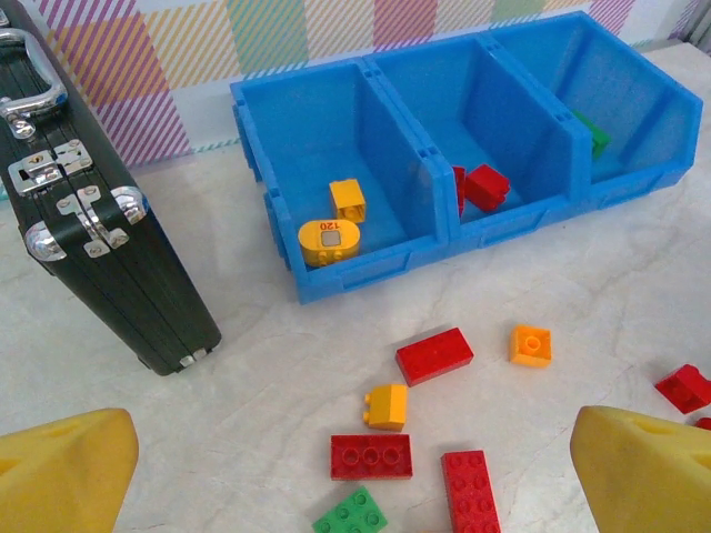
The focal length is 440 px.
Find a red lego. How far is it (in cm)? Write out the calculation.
Position in the image: (359, 455)
Edges: (331, 458), (409, 456)
Apparent size = sqrt((409 - 331)^2 + (458 - 456)^2) = 78 px
True size ≈ 6.3 cm
Distance from the camera = focal length * true size / apparent size = 440 * 6.3 / 78 = 35.5 cm
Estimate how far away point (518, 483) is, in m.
0.352
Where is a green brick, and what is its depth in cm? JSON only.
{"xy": [357, 515], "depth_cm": 32.2}
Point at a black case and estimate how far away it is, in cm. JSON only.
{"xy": [90, 227], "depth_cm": 23.3}
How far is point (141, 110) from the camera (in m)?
0.521
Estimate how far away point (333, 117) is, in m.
0.528
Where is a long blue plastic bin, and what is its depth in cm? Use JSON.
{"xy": [386, 119], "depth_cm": 45.0}
